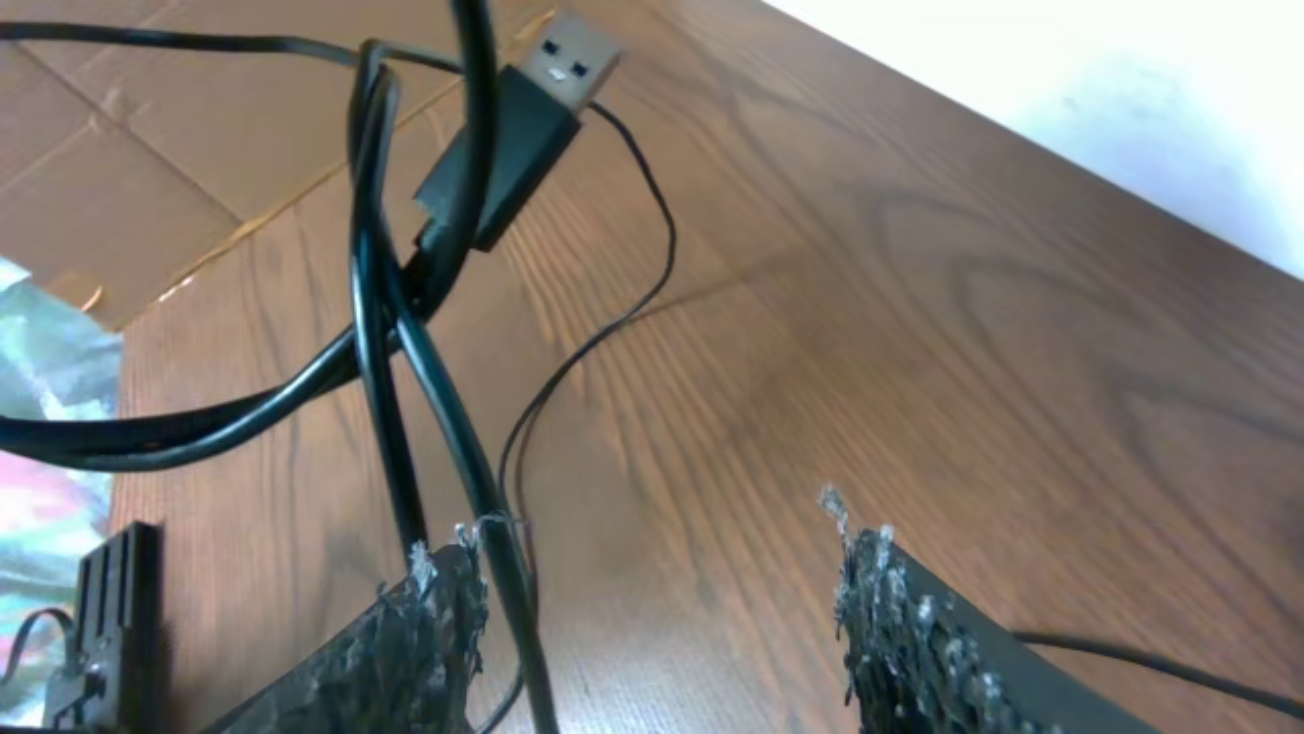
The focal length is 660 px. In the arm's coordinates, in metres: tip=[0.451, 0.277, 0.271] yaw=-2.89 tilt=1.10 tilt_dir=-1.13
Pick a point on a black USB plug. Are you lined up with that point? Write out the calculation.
Black USB plug: pixel (551, 88)
Spot straight below the gripper: below the picture
Gap right in the picture: about 0.000 m
Gap up in the picture: about 0.068 m
Picture right, in the arm's axes = (cos(yaw), sin(yaw)) = (cos(-2.89), sin(-2.89)) = (-0.969, -0.249)
Picture up, in the arm's axes = (-sin(yaw), cos(yaw)) = (0.249, -0.969)
Move = gap right * picture right + gap up * picture up = 0.000 * (-0.969, -0.249) + 0.068 * (0.249, -0.969) = (0.017, -0.066) m
Target = tip + move = (0.451, 0.277) + (0.017, -0.066) = (0.468, 0.211) m
Distance to move = sqrt(0.017^2 + (-0.066)^2) = 0.068 m
Lined up (within 0.02 m)? 0.068 >= 0.02, so no
